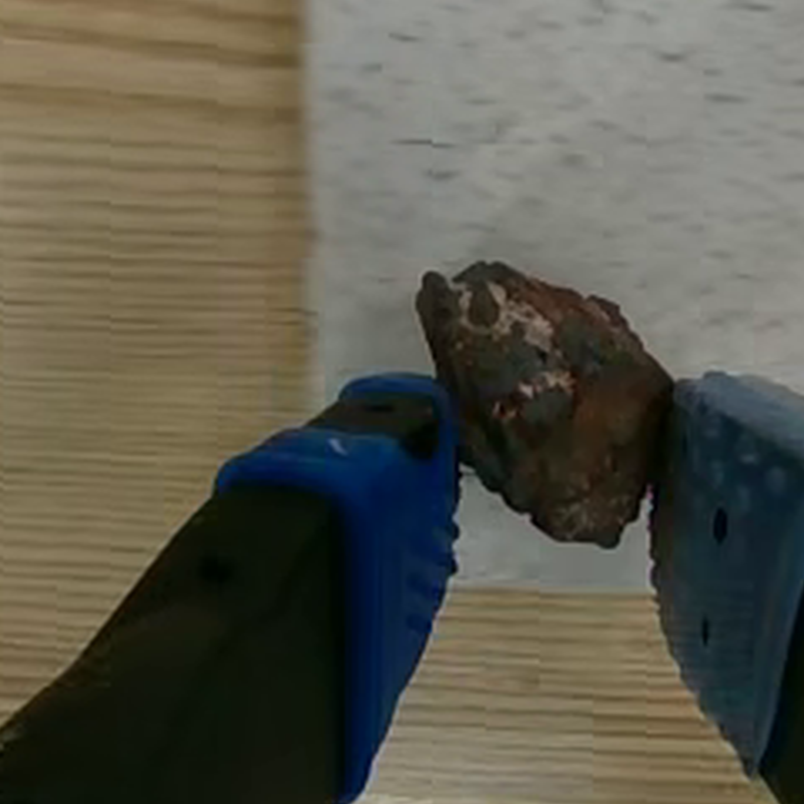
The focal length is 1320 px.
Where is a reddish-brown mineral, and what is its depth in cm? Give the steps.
Location: (541, 396)
Opposite edges: (437, 370), (658, 447)
Size in the image = sqrt((658 - 437)^2 + (447 - 370)^2) = 234 px
Real size: about 2.4 cm
Distance = focal length * real size / size in the image = 1320 * 2.4 / 234 = 13.5 cm
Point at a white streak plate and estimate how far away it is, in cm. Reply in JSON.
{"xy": [701, 18], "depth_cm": 10.7}
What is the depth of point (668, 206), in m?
0.114
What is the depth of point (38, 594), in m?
0.151
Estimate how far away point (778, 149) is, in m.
0.112
